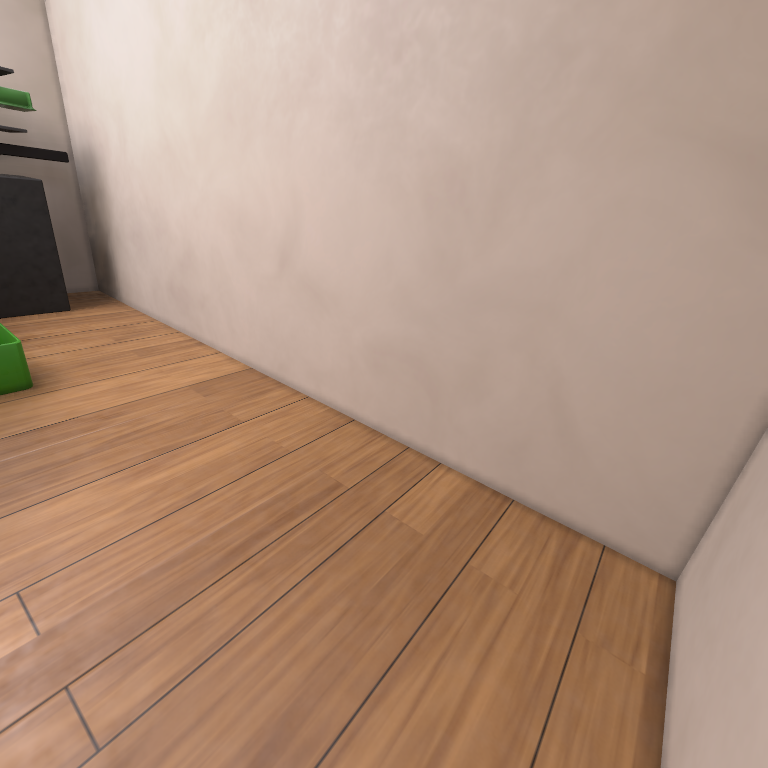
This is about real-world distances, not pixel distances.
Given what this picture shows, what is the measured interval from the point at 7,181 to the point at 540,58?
266.3cm

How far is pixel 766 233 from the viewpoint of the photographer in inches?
31.36

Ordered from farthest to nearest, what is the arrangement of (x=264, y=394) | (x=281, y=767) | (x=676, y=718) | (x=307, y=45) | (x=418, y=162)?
(x=264, y=394) > (x=307, y=45) > (x=418, y=162) > (x=676, y=718) > (x=281, y=767)

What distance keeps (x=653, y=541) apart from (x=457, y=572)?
55.2cm

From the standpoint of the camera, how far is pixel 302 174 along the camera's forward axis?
1489 millimetres

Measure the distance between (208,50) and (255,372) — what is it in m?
1.352

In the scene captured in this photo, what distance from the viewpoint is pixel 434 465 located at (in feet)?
4.730

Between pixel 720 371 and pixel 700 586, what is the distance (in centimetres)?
48.0

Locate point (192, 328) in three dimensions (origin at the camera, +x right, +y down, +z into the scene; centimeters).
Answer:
(-111.1, -32.2, 230.6)

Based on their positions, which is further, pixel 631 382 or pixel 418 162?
pixel 418 162

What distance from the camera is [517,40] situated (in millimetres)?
963

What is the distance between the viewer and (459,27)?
3.388ft

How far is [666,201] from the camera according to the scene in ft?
2.875

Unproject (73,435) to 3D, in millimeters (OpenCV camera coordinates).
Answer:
(-1070, 178, 1370)

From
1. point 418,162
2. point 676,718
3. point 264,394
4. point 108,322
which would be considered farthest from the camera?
point 108,322

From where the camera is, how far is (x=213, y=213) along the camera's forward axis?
188.7cm

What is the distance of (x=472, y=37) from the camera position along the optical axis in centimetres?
102.1

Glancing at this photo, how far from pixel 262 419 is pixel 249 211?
90.6 cm

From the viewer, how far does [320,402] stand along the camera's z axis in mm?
1783

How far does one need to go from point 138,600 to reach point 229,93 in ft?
5.926

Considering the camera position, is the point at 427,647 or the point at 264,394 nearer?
the point at 427,647

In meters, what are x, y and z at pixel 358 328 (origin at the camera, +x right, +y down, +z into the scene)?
(-0.098, -0.213, 1.527)

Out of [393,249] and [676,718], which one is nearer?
[676,718]
